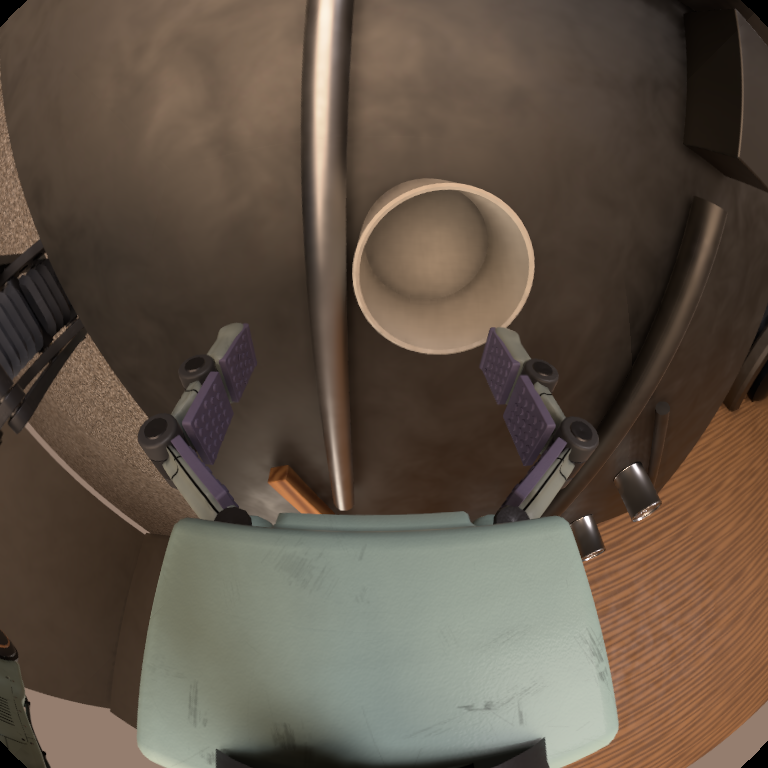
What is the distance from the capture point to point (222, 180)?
153 millimetres

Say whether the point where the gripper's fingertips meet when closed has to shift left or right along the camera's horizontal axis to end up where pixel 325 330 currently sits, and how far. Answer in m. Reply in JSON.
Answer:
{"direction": "left", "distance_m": 0.032}

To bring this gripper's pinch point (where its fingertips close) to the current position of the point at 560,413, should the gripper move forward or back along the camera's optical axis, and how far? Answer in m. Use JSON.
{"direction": "back", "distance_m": 0.044}

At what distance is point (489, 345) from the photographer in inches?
5.34

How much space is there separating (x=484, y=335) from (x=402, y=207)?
91mm

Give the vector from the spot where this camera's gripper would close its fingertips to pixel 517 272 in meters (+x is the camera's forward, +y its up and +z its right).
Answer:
(0.013, 0.041, 0.078)

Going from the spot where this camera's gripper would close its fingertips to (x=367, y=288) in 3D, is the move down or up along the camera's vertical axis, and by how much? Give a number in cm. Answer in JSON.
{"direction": "up", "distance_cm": 3.3}

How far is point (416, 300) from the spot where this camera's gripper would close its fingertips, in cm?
8.6

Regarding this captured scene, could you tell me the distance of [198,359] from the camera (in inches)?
4.10

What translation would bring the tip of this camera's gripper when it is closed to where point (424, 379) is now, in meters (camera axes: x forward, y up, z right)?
(0.129, -0.014, 0.041)

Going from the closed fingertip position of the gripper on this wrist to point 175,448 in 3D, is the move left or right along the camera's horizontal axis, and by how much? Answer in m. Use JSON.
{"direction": "left", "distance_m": 0.054}

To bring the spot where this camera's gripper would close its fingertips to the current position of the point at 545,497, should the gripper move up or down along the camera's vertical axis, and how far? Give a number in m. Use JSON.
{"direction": "down", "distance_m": 0.050}

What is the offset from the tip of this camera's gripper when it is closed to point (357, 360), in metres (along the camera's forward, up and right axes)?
(0.113, 0.001, -0.015)

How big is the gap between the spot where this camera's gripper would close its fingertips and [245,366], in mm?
55

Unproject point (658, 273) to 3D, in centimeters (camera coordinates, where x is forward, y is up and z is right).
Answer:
(19.6, 9.9, 24.7)

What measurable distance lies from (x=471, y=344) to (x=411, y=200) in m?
0.094

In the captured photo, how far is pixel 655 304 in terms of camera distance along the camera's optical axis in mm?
217

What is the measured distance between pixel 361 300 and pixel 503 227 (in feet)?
0.286

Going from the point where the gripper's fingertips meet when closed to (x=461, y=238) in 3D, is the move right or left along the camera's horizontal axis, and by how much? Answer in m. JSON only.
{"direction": "right", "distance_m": 0.056}

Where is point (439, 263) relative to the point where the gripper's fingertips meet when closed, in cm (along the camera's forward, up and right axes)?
(5.6, 6.1, 4.3)
